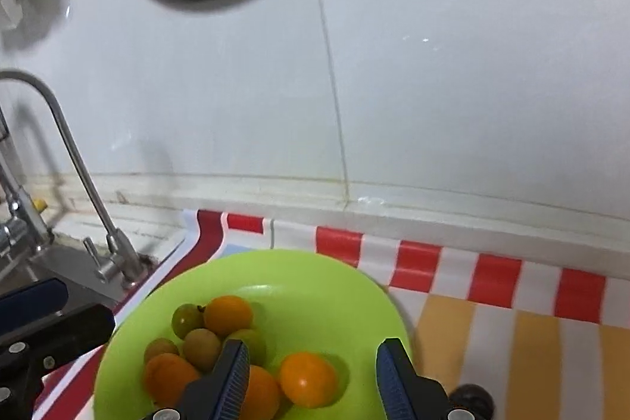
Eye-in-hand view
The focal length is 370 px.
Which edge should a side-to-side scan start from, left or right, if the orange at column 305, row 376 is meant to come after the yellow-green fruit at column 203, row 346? left
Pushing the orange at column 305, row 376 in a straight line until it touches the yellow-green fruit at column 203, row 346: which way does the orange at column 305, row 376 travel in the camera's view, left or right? left
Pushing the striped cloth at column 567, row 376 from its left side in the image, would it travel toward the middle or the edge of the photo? the edge
